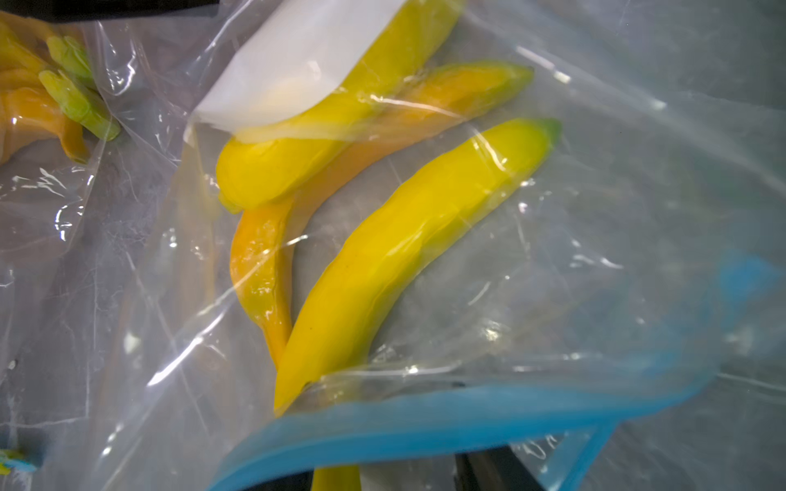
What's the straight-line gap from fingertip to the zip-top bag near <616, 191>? That's about 14.1 cm.
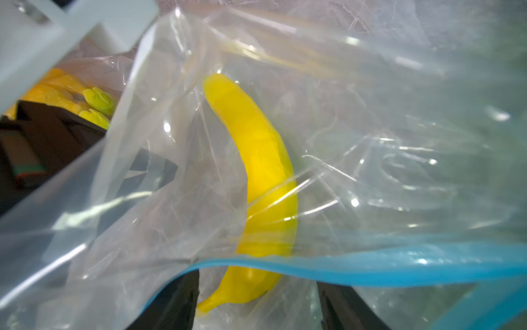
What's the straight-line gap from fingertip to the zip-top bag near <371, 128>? That's about 12.5 cm.
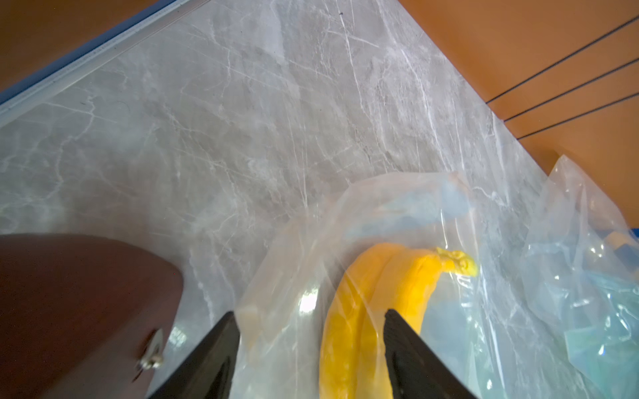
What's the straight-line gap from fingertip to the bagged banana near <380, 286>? That's about 7.7 cm.
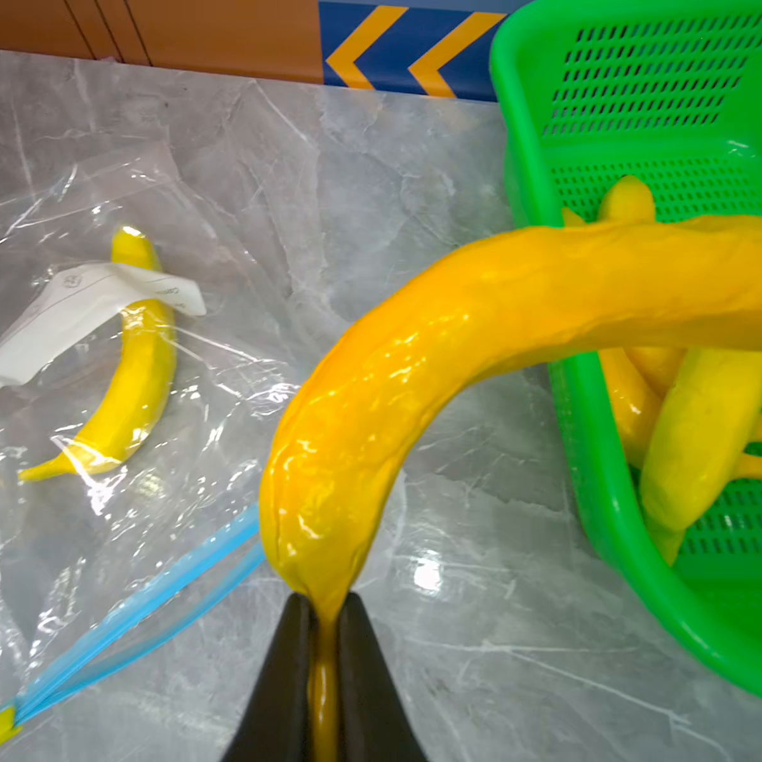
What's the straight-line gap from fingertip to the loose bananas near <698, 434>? That's about 20.7 cm.
